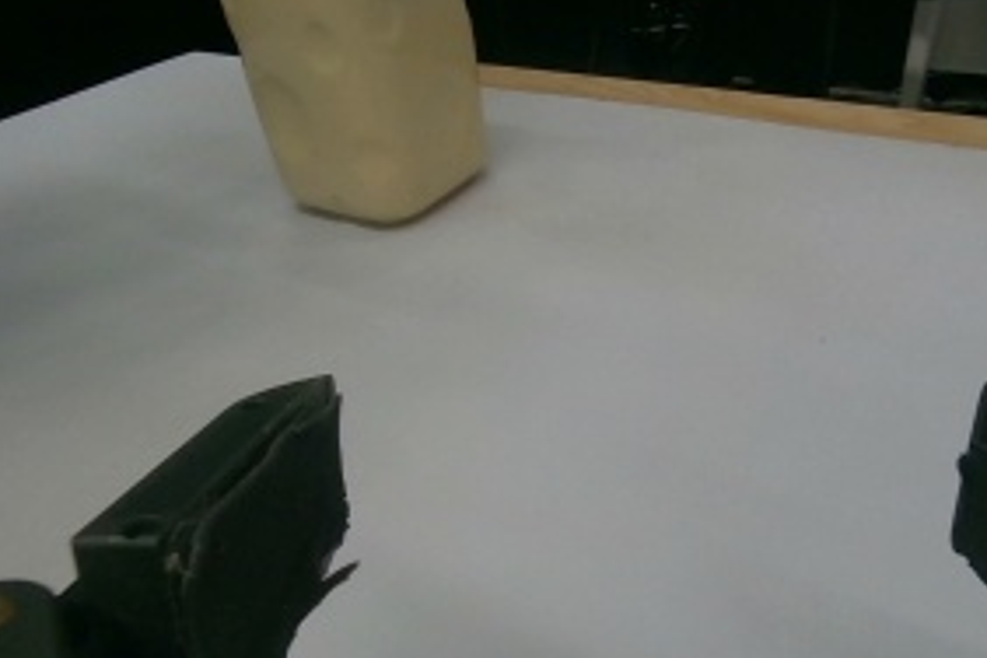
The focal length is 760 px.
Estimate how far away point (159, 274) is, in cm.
33.7
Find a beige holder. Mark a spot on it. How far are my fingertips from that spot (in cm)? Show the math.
Where the fingertips would meet: pixel (633, 424), depth: about 11.2 cm
Beige holder: pixel (348, 26), depth: about 29.3 cm
Ahead = object depth - fingertip depth = 29.3 - 11.2 = 18.1 cm
Right of the fingertips: about -9.6 cm
Down from the fingertips: about -14.3 cm
Distance = sqrt(ahead^2 + right^2 + down^2) = sqrt(18.1^2 + (-9.6)^2 + (-14.3)^2) = 25.0 cm
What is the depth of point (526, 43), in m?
1.572
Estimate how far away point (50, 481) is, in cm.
23.7
